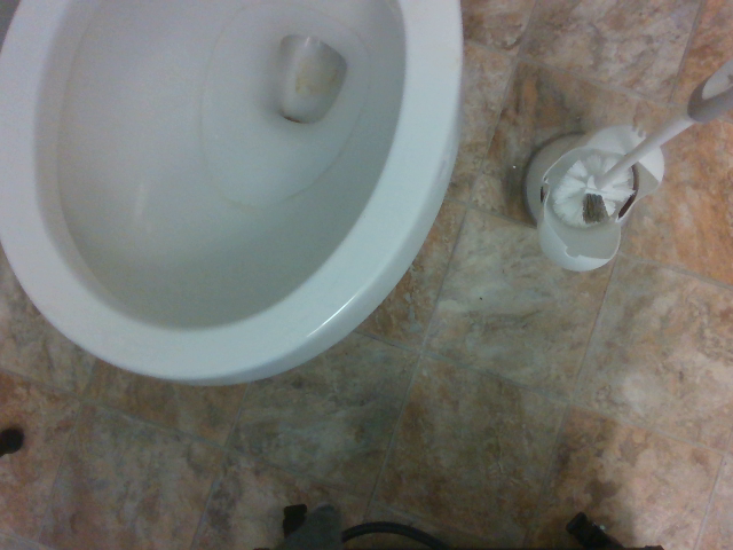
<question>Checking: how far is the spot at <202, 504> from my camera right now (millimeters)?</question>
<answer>I'd estimate 870 mm.</answer>
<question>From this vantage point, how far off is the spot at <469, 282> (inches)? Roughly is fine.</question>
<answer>About 34 in from the camera.</answer>
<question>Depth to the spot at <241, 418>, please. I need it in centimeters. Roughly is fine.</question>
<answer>87 cm or so.</answer>
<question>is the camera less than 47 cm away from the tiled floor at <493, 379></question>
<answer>no</answer>
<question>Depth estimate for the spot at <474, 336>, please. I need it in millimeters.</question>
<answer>Roughly 855 mm from the viewpoint.</answer>
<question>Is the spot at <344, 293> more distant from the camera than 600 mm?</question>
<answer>no</answer>
